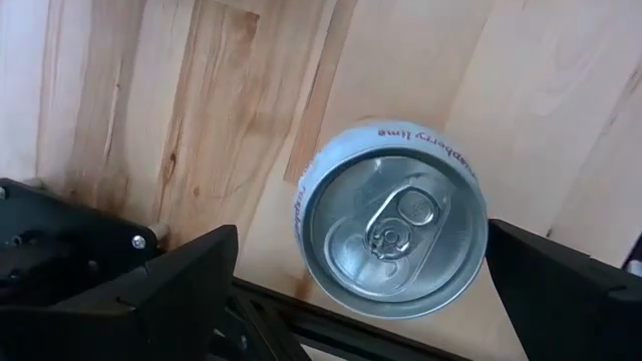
> How far does the loose beverage can near 395,233 sit to either side of the jaws? In millimeters, please.
right 11
> the depth at the loose beverage can near 395,233? In millimeters, please. Number only.
96
